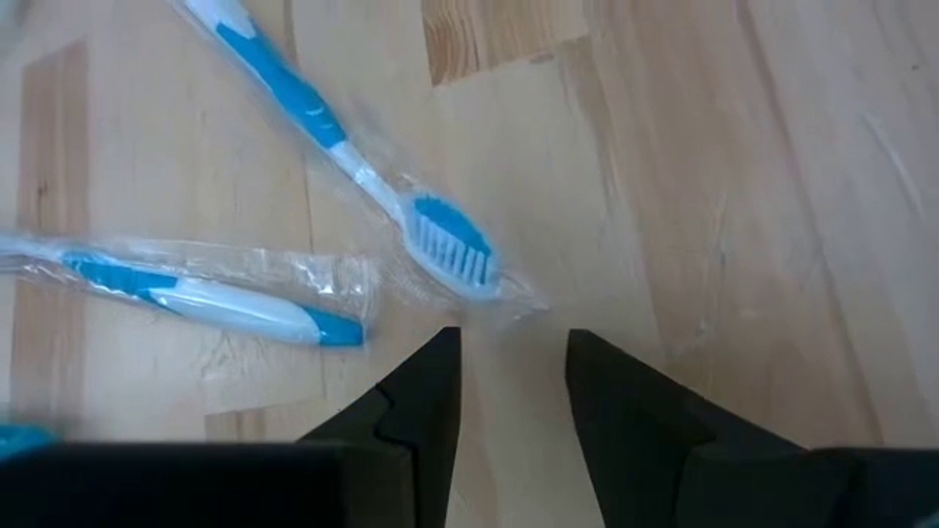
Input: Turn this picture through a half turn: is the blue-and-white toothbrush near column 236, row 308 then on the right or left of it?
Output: Right
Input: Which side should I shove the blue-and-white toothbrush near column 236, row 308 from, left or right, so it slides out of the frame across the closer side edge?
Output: Right
